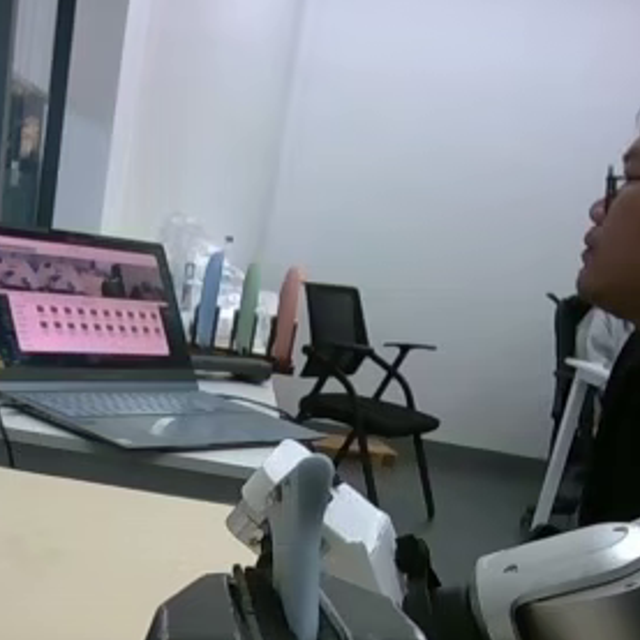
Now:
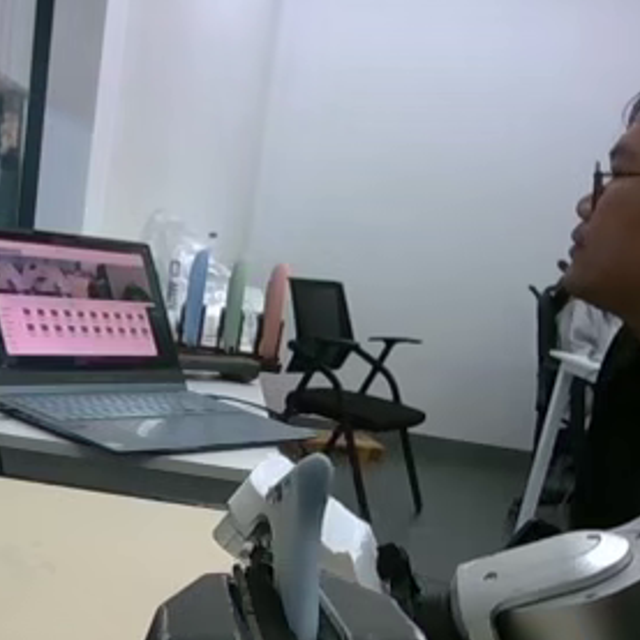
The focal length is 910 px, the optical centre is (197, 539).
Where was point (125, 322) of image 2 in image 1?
[138, 321]
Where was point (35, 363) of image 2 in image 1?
[48, 361]
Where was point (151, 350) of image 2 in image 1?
[163, 349]
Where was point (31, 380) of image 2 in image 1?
[43, 376]
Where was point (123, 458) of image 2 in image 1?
[133, 455]
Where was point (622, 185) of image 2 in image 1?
[635, 189]
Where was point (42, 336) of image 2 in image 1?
[55, 333]
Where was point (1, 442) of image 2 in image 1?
[12, 437]
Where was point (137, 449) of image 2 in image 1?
[147, 446]
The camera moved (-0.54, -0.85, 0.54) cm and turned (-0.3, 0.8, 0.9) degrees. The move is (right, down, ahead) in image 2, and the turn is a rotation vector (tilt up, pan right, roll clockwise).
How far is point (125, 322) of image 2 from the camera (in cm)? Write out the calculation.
Match in image 1: (138, 321)
Lens distortion: small
Corrected for the turn = (138, 321) rotated by (0.3, -0.8, -0.9) degrees = (122, 317)
Shift in y = 317 - 322 = -5 px, too small to triangulate
Depth by eye ≈ 125.1 cm
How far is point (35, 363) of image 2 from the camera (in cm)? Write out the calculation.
Match in image 1: (48, 361)
Lens distortion: small
Corrected for the turn = (48, 361) rotated by (0.3, -0.8, -0.9) degrees = (32, 358)
Shift in y = 358 - 363 = -5 px, too small to triangulate
Depth by eye ≈ 112.0 cm
